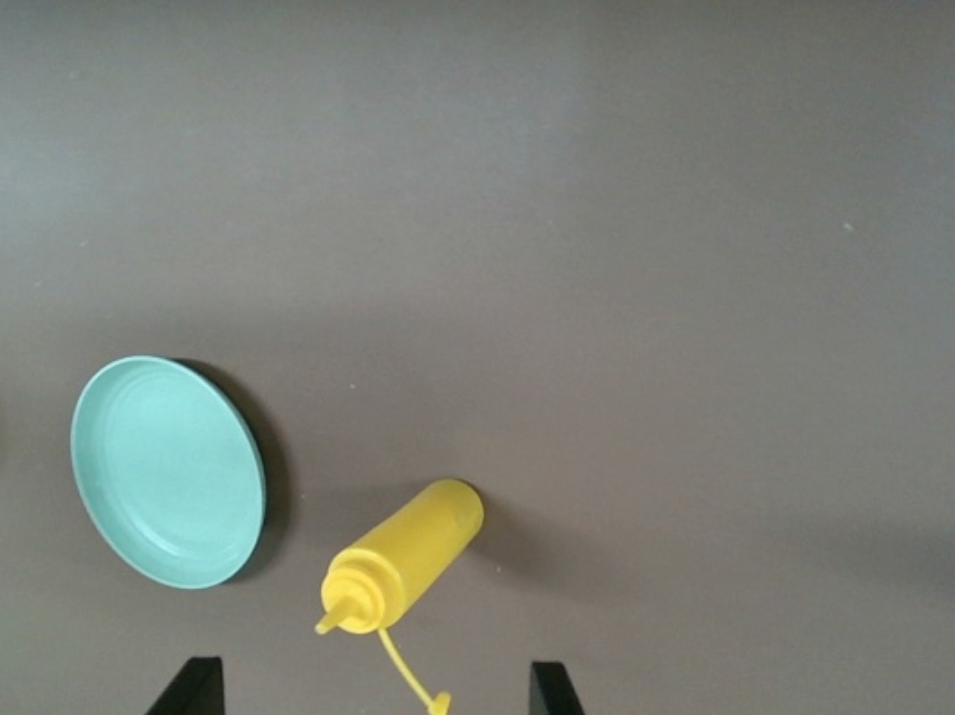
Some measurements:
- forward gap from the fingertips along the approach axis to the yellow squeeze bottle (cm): 20
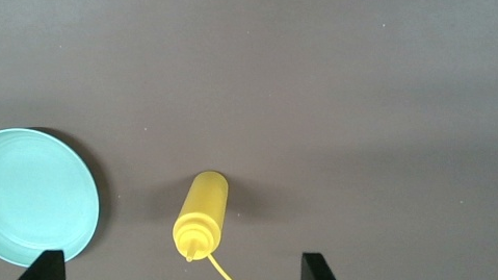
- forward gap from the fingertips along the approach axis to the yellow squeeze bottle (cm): 21
